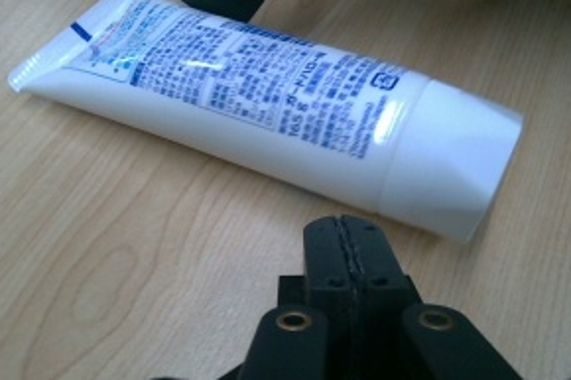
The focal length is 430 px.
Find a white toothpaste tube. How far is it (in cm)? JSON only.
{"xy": [294, 107], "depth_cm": 11.6}
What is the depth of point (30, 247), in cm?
12.6
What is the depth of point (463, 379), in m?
0.059
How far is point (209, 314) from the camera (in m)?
0.119
